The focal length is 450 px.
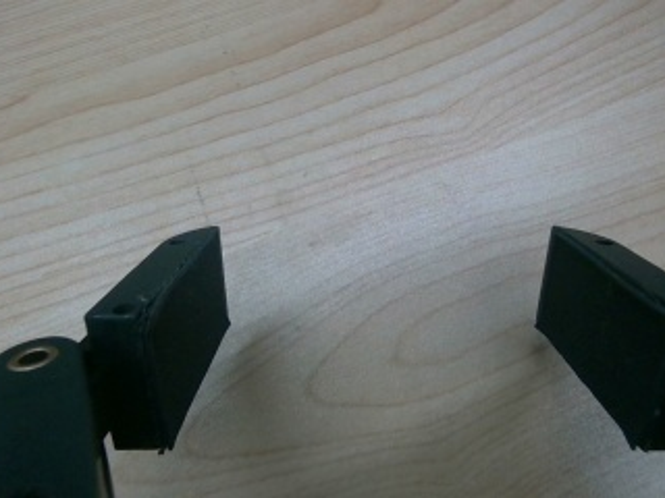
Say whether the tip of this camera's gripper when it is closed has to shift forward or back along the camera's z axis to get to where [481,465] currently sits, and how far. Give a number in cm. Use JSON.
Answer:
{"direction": "back", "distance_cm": 2.0}

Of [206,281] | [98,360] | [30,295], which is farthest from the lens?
[30,295]

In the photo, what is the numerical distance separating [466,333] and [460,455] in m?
0.027

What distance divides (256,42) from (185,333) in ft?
0.389

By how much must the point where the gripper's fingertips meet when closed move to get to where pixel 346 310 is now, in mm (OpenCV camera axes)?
(-10, 7, -2)

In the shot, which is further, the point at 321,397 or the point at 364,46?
the point at 364,46

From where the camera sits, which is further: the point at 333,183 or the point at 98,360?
the point at 333,183

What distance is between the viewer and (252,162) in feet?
0.440

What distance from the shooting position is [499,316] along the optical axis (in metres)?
0.107

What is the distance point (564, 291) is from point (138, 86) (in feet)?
0.473

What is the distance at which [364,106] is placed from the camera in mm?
140

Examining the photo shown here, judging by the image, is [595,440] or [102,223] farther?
[102,223]

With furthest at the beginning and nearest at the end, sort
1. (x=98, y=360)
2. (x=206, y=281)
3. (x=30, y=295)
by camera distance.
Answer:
(x=30, y=295) > (x=206, y=281) > (x=98, y=360)

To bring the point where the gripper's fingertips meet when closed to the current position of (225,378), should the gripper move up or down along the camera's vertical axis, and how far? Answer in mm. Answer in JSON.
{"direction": "down", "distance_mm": 23}

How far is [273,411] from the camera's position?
102 mm

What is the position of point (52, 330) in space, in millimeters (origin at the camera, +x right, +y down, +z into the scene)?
(-70, 21, 116)

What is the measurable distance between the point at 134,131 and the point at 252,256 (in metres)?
0.062

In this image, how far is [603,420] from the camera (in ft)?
0.309

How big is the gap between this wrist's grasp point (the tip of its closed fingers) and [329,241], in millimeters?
18

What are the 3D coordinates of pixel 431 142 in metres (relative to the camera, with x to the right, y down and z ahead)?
(0.029, -0.031, 0.132)

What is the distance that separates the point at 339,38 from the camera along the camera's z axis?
0.511ft

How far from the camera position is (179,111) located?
146mm

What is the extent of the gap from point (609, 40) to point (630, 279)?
114 millimetres

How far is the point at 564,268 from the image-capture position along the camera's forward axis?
0.273 ft

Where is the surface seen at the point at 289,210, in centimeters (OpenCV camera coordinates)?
(-1.2, -1.1, 12.5)

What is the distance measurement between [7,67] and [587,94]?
0.197 meters

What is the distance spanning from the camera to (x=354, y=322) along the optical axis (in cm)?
10.9
